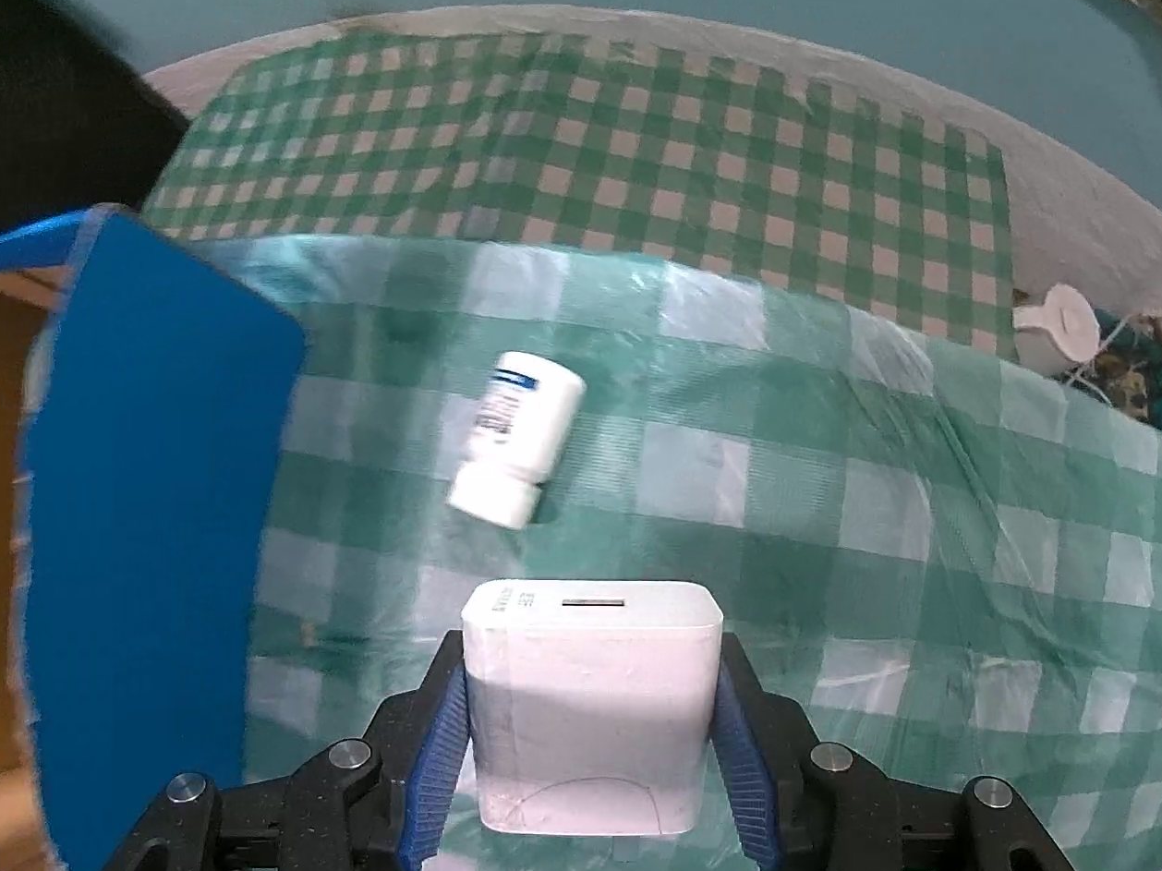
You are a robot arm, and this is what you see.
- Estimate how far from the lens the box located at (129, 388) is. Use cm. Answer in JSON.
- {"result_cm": 11.1}
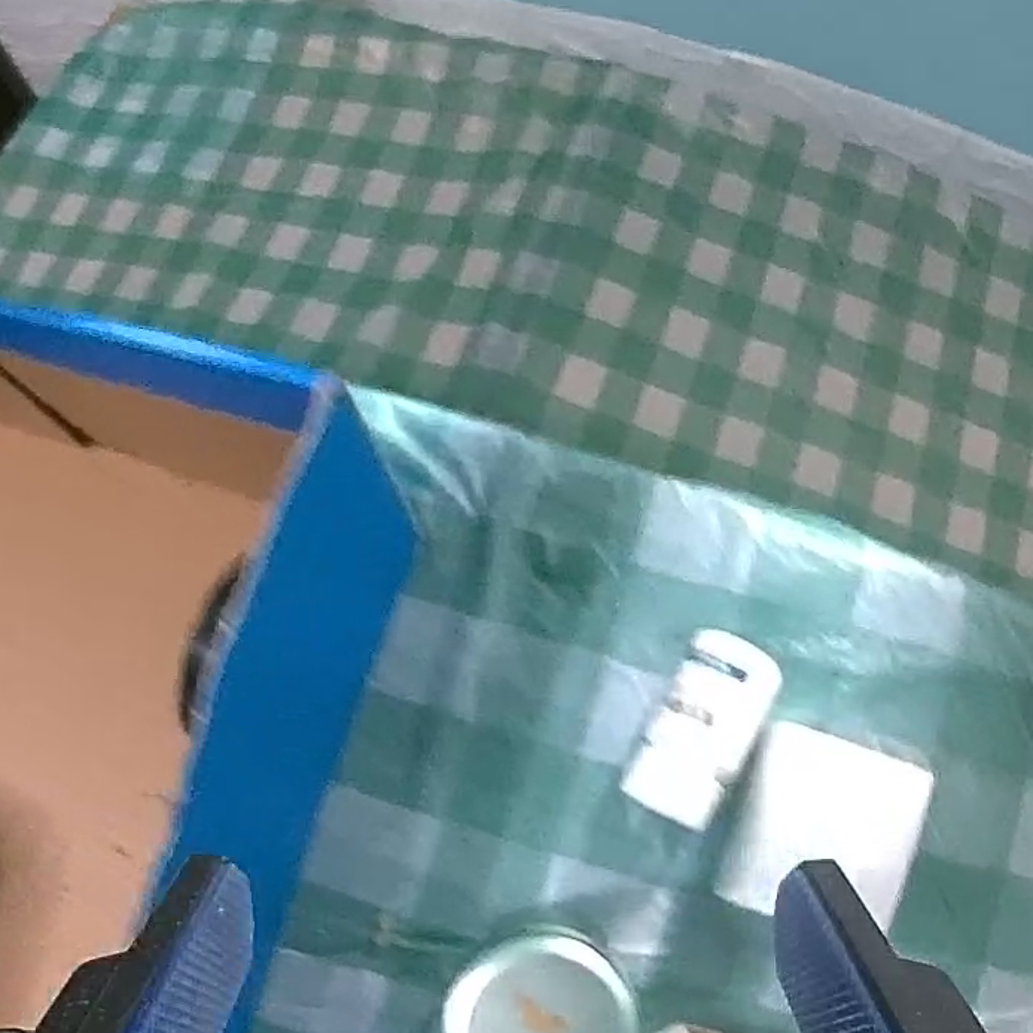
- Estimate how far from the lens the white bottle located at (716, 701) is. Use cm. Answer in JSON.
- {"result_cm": 23.4}
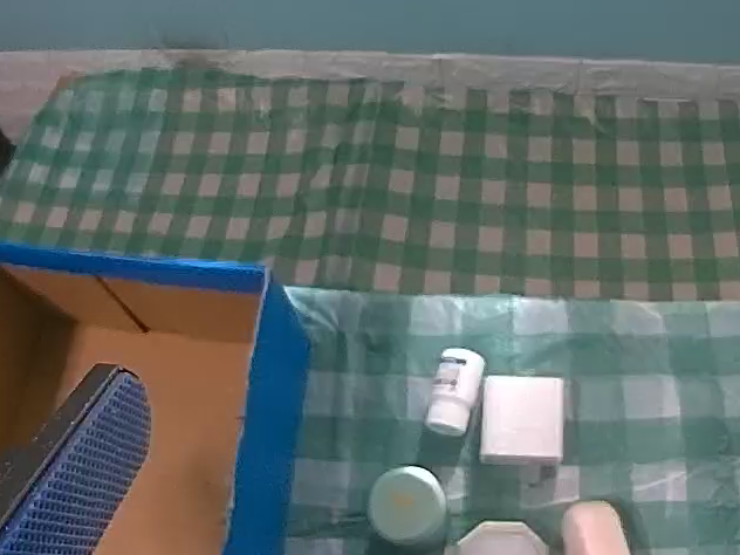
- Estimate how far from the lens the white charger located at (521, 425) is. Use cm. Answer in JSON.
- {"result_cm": 39.9}
